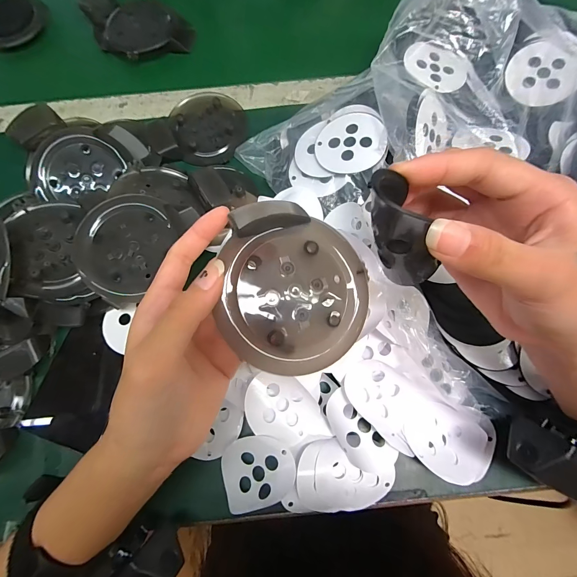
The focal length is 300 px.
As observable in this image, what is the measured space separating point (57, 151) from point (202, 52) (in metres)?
0.601

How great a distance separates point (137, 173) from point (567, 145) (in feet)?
1.231

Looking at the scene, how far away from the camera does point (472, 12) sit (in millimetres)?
252

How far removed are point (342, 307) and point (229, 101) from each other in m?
0.285

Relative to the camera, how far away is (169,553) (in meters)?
0.196

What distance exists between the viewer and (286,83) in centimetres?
34.7

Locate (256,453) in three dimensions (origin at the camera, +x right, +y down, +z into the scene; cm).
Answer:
(-2.5, 12.7, 22.9)

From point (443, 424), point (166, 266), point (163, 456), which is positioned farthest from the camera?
point (443, 424)

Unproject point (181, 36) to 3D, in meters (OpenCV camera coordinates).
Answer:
(-0.131, -0.307, 0.362)

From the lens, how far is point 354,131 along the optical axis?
263mm

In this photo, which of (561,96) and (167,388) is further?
(561,96)

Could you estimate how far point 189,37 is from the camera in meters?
0.366

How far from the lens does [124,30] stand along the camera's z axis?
35.8 cm

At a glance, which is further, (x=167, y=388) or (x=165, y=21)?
(x=165, y=21)

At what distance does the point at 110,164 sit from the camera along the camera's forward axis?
0.915 ft

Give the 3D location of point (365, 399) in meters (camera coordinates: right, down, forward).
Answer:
(0.060, 0.087, 0.233)

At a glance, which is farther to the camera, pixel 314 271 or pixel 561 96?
pixel 561 96

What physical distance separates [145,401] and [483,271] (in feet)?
0.503

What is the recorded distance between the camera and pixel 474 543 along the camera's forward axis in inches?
33.10

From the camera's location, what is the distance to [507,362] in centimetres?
23.3

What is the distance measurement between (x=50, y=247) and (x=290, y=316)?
8.90 inches

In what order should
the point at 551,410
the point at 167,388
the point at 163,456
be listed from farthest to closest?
the point at 551,410 > the point at 163,456 > the point at 167,388

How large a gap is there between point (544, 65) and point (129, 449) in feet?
1.450
